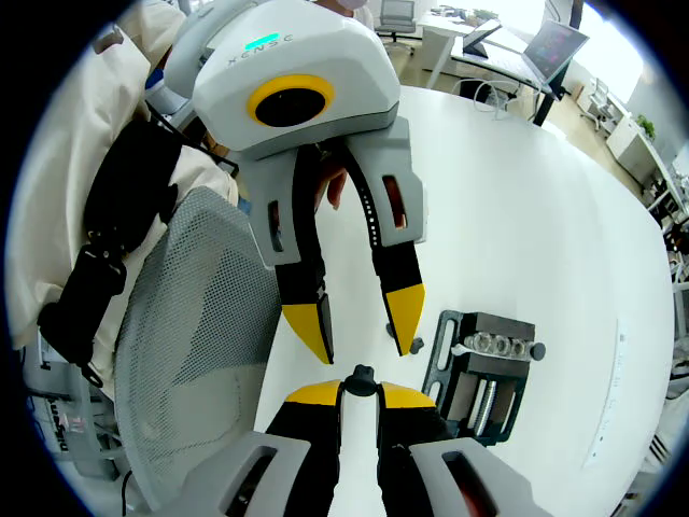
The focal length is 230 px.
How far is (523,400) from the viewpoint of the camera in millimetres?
203

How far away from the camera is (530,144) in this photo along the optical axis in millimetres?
327

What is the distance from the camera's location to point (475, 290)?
0.256m

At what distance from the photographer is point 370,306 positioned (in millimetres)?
263

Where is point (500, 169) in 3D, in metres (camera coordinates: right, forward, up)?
(0.249, 0.308, 0.180)

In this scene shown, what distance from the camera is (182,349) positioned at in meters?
0.206

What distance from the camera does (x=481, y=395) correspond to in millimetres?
192

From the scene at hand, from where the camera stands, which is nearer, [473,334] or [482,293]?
[473,334]

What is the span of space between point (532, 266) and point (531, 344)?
5.09 inches

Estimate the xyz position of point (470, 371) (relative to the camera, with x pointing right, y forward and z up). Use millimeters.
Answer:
(113, 190, -96)

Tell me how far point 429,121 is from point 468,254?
0.931 ft

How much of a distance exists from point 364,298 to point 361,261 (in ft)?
0.155

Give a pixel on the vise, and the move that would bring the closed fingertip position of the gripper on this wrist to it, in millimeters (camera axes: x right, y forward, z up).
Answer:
(475, 378), offset (122, 75, -49)

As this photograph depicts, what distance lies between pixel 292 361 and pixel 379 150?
242 millimetres

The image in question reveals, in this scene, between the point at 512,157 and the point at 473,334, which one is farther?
the point at 512,157

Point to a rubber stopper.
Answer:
(362,378)

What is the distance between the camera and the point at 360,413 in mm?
227

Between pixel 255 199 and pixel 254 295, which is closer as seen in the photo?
pixel 255 199

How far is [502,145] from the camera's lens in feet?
1.071
